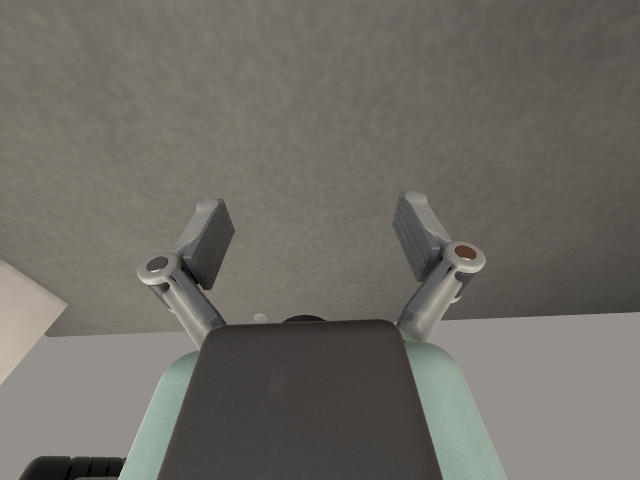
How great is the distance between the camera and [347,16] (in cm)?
81.5

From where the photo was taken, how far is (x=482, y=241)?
1.620 metres

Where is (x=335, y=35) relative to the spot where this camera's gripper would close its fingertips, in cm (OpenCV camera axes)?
(6.1, -73.4, 71.3)

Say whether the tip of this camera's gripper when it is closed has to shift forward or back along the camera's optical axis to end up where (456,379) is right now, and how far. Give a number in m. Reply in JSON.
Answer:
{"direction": "back", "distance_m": 0.086}

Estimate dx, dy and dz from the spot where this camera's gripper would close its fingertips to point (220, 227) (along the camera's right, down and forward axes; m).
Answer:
(-0.048, 0.010, -0.014)

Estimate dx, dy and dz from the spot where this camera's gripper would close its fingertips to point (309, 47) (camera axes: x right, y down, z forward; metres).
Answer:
(-0.035, -0.708, 0.735)

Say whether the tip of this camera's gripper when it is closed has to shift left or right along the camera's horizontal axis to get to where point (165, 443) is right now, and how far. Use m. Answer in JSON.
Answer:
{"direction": "left", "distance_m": 0.024}

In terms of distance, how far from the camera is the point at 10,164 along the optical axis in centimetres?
114.7

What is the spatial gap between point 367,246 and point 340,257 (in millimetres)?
214

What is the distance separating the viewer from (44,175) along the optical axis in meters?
1.192

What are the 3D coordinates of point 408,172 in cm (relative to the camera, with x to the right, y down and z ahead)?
(47.4, -36.2, 123.8)

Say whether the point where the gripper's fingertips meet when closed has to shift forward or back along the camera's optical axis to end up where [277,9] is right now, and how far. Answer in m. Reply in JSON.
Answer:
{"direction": "forward", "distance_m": 0.663}

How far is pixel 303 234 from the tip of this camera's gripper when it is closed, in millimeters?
1395

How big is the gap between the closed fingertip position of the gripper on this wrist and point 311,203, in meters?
1.240

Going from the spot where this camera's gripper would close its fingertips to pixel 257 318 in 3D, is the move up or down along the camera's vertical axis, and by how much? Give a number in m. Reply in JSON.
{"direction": "down", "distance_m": 0.030}

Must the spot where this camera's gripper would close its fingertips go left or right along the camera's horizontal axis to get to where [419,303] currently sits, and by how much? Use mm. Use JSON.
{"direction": "right", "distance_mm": 38}

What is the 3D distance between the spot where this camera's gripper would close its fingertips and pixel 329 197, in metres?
1.221

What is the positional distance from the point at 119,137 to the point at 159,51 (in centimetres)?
45.3

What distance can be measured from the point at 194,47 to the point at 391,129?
2.809 feet

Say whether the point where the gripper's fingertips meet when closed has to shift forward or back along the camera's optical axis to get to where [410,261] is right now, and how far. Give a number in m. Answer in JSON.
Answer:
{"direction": "back", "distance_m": 0.019}
